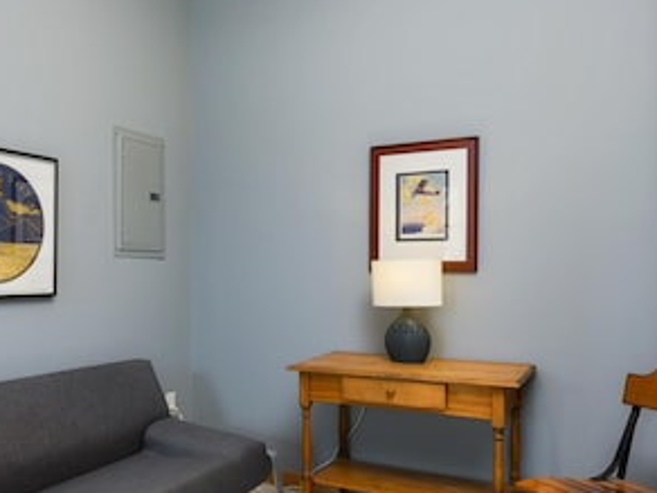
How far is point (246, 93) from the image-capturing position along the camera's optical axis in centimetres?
350

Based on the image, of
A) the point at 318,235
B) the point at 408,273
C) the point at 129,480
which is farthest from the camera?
the point at 318,235

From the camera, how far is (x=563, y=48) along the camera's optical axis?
290 cm

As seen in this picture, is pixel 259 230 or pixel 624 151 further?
pixel 259 230

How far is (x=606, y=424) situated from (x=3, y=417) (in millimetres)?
2425

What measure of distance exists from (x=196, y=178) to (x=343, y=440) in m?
1.69

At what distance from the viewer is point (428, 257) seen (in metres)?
3.07

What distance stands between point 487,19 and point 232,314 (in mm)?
1957

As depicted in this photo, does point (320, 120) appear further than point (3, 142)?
Yes

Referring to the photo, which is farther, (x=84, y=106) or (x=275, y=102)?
(x=275, y=102)

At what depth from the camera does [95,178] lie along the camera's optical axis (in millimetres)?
2918

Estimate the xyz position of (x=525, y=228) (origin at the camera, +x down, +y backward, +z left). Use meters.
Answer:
(-0.07, -2.93, -0.85)

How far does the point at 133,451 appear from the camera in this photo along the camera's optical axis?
2615 millimetres

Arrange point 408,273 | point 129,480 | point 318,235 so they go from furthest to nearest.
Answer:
point 318,235 > point 408,273 > point 129,480

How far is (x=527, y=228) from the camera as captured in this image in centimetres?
293

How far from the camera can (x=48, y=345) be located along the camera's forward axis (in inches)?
103

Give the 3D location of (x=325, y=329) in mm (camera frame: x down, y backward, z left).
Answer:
(444, -3262, 37)

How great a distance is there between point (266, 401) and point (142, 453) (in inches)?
36.4

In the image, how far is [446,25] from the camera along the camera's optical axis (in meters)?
3.10

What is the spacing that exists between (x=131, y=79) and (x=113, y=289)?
1.10m

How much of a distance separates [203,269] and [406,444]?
1.48m

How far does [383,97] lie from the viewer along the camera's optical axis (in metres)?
3.21

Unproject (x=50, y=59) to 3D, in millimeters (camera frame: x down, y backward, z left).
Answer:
(-838, -2680, 1259)
